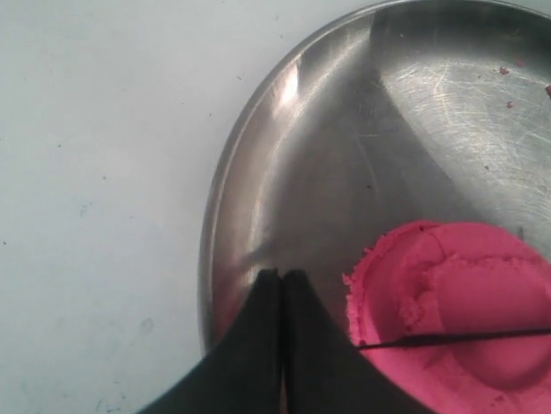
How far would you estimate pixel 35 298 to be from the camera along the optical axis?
0.135 meters

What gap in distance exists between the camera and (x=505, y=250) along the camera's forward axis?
0.149 metres

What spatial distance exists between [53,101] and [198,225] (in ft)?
0.226

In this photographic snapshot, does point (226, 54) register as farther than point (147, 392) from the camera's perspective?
Yes

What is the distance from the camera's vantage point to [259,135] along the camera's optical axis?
16.3cm

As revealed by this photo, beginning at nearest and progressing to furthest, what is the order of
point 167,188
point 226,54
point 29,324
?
point 29,324 < point 167,188 < point 226,54

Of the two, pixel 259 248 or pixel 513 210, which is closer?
pixel 259 248

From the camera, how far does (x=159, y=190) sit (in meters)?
0.153

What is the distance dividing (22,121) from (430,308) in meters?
0.147

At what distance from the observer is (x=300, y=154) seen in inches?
6.60

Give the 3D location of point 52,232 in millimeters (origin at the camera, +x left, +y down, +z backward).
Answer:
(71, 8, -142)

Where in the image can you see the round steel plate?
(287, 85)

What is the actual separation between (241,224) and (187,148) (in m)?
0.036

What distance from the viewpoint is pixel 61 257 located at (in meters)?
0.140

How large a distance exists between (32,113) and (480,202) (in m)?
0.174

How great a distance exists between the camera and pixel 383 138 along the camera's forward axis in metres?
0.183

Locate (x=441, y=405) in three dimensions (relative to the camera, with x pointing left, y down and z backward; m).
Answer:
(-0.046, 0.055, -0.126)

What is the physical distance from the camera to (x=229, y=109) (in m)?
0.169
